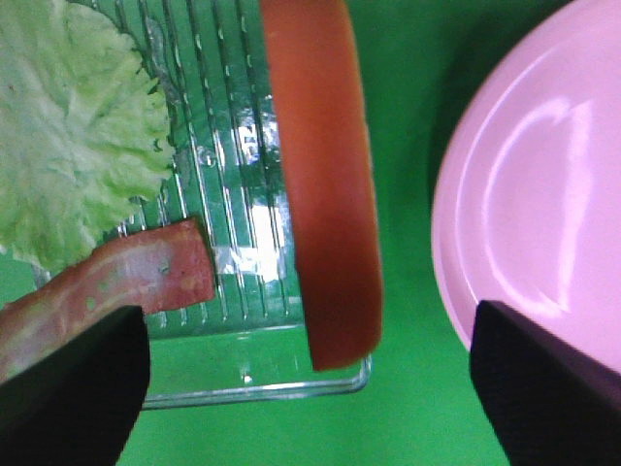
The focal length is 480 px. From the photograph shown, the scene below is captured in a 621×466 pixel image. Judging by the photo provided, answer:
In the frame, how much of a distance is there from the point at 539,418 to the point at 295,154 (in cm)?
6.9

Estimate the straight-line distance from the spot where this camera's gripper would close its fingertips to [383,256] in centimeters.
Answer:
12.8

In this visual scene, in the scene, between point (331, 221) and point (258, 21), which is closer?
point (331, 221)

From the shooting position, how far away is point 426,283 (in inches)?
9.69

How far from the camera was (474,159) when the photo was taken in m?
0.22

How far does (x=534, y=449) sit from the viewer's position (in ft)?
0.31

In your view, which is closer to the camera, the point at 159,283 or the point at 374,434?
the point at 159,283

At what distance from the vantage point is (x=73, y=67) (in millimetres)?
216

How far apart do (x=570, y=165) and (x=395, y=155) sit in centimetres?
8.0

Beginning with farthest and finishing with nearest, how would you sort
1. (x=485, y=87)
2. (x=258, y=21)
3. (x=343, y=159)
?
(x=258, y=21), (x=485, y=87), (x=343, y=159)

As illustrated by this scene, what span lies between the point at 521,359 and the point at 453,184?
5.01 inches

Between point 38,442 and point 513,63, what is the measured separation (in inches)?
7.85

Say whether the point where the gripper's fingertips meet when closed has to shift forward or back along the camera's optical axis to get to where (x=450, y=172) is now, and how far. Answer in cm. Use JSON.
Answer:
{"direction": "forward", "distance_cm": 9.0}

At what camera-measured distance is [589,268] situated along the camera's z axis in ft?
0.77

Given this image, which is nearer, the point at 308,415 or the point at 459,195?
the point at 459,195

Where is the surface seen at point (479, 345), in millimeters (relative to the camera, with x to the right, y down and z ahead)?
(41, 32, 116)

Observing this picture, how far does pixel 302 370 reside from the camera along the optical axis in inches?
10.24

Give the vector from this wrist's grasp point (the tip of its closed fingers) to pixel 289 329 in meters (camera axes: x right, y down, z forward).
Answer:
(-0.010, 0.031, 0.134)

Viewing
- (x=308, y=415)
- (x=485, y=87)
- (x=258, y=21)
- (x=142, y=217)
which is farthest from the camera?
(x=308, y=415)

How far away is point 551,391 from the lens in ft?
0.29

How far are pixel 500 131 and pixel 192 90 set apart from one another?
0.14 meters

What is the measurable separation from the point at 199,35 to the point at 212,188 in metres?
0.07

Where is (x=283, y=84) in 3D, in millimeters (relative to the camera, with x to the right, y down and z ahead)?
(-5, -25, 96)

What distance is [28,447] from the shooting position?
0.07 m

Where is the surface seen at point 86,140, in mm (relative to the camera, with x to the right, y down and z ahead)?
(-99, -32, 216)

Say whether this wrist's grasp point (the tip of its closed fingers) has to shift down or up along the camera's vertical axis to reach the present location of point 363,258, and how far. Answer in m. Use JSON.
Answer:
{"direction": "up", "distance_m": 0.022}

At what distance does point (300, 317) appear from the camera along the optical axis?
25.2cm
